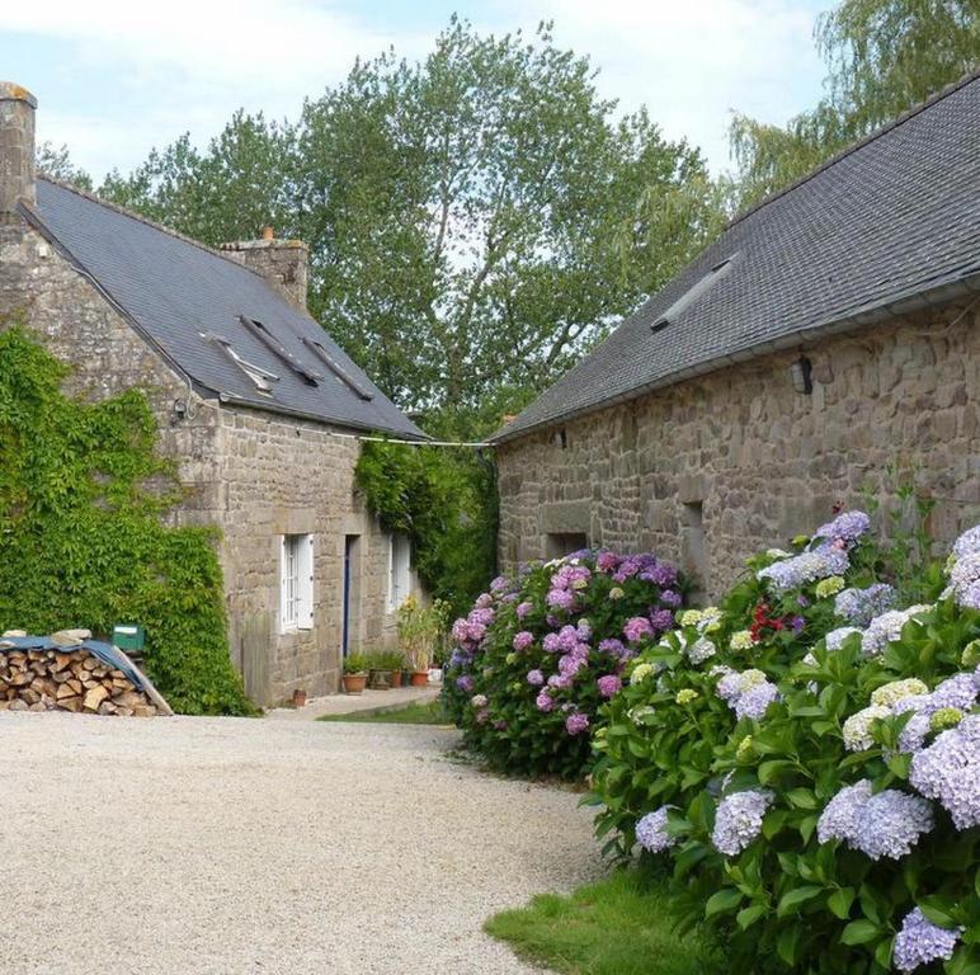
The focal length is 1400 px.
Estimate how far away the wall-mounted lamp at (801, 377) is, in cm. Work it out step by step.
Edges: (801, 354), (805, 395)
Actual span: about 22.3 cm
Span in pixels = sqrt((805 - 801)^2 + (395 - 354)^2) = 41 px
Depth = focal length * actual span / span in pixels = 1400 * 22.3 / 41 = 761.5 cm
